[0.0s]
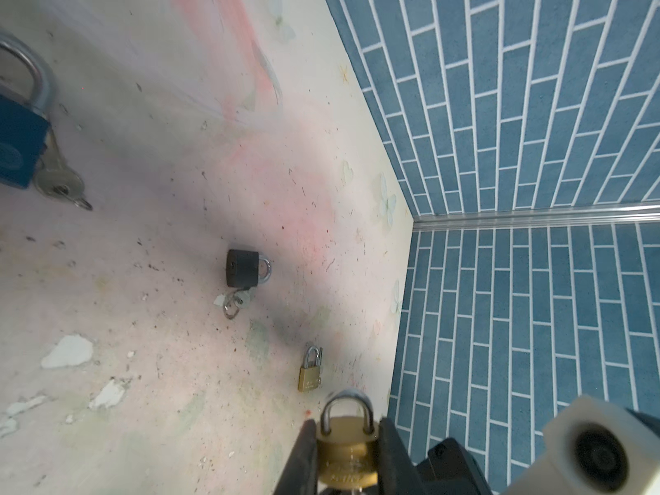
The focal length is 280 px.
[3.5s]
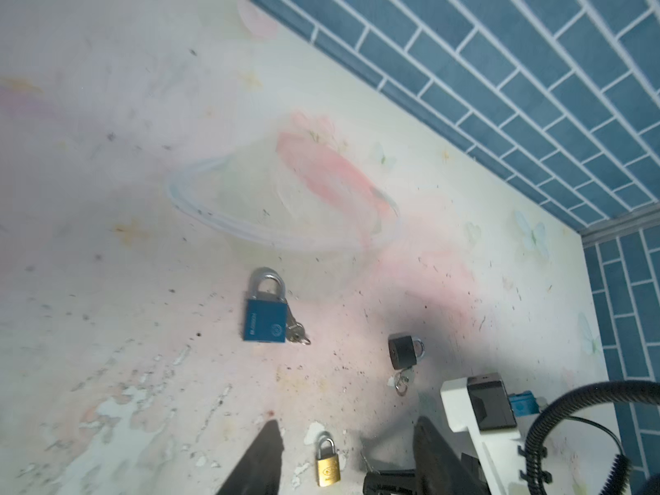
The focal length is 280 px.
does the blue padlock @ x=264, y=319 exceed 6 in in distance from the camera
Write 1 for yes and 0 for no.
1
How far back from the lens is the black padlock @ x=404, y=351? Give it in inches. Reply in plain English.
About 12 in from the camera.
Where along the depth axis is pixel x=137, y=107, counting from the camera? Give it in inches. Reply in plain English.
Approximately 11 in.
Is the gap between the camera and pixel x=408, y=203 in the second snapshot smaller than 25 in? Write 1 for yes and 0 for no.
1
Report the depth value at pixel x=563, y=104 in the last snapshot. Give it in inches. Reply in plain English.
18 in from the camera.
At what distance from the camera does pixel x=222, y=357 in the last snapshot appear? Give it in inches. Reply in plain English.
Estimated at 9 in.
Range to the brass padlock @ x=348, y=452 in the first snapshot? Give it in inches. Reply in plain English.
I'd estimate 3 in.
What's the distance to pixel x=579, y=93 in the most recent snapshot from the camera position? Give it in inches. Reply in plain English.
Roughly 17 in.
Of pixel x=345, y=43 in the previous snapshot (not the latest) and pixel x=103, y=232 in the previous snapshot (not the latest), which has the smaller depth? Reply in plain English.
Pixel x=103, y=232 in the previous snapshot (not the latest) is closest.
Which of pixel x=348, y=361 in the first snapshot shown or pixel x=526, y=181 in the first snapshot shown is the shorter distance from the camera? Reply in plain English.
Pixel x=348, y=361 in the first snapshot shown is closer to the camera.
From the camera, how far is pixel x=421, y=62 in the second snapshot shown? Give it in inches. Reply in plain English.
Somewhere near 18 in.
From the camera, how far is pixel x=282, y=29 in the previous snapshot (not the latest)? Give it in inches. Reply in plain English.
About 13 in.
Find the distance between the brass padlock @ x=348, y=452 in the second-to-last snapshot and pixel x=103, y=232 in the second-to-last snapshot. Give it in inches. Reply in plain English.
About 8 in, straight-line.
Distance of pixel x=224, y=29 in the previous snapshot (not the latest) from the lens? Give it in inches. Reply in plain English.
10 in from the camera.
